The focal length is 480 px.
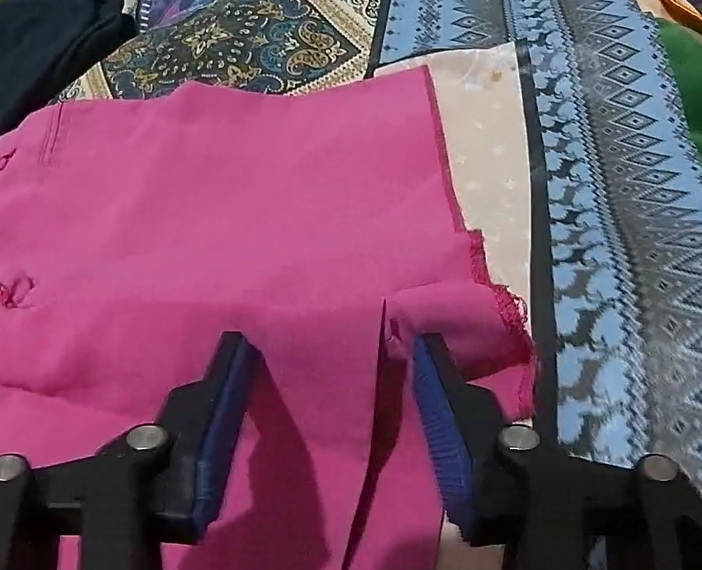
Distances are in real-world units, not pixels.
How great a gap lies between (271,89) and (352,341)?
0.671ft

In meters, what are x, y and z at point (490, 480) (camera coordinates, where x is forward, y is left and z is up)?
(0.074, -0.024, -0.034)

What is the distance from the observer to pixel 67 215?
211 millimetres

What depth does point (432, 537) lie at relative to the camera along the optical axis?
118mm

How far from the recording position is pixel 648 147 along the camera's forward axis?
19.0cm

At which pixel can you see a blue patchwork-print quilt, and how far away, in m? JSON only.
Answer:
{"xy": [637, 183], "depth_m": 0.178}

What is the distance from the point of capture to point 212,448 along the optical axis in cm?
8.0

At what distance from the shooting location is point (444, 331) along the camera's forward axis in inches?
5.13

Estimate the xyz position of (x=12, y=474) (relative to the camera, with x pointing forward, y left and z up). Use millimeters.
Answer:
(62, 57, -34)

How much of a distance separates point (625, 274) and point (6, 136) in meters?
0.353

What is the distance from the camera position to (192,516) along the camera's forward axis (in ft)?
0.217

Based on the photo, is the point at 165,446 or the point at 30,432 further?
the point at 30,432

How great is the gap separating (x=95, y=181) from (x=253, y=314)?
0.158 meters

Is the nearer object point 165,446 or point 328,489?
point 165,446

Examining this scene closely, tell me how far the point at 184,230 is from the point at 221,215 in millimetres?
18

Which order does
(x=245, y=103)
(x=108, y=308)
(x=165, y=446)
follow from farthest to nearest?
1. (x=245, y=103)
2. (x=108, y=308)
3. (x=165, y=446)

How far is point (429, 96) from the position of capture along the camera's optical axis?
9.34 inches

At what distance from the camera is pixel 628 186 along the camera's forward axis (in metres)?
0.179
